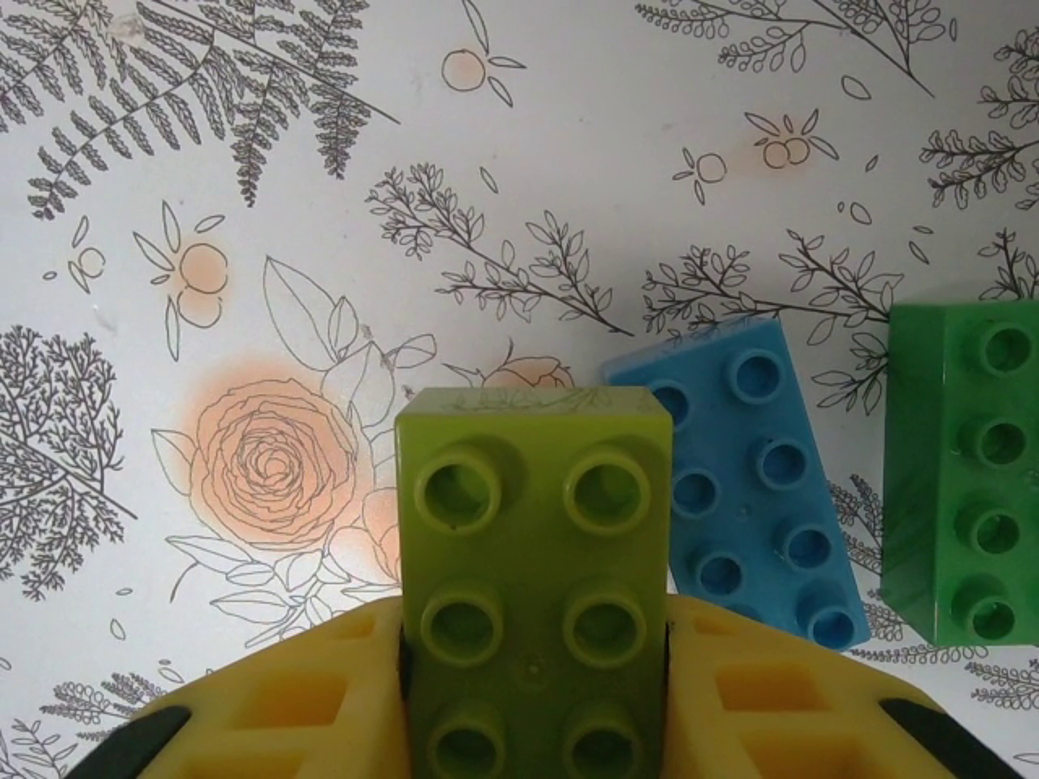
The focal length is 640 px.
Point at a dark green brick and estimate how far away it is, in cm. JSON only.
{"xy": [966, 489], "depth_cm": 11.2}
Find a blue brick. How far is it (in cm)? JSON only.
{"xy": [750, 474], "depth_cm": 11.1}
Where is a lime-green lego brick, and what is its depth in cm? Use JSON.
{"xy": [536, 554], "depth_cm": 7.2}
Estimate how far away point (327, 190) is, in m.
0.13
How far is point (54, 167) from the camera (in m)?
0.13
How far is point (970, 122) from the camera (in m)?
0.12
